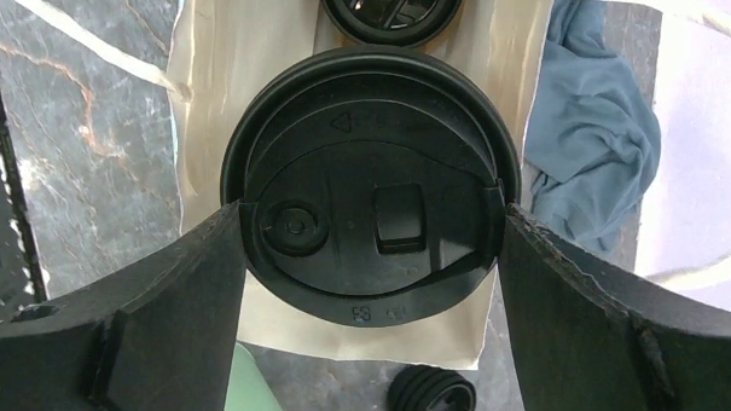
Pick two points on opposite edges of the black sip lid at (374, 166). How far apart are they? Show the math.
True span ≈ 8.0 cm
Edges: (322, 317), (415, 52)
Span in the image = √((415 - 322)² + (317 - 52)²) = 281 px
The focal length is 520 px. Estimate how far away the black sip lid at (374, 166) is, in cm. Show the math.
Distance from the camera = focal length × true span / span in the image = 520 × 8.0 / 281 = 14.8 cm
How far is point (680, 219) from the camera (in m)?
0.711
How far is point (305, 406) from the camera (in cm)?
51.2
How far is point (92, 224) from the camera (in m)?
0.380
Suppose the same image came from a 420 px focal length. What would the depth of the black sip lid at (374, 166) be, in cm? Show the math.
Distance from the camera = focal length × true span / span in the image = 420 × 8.0 / 281 = 12.0 cm
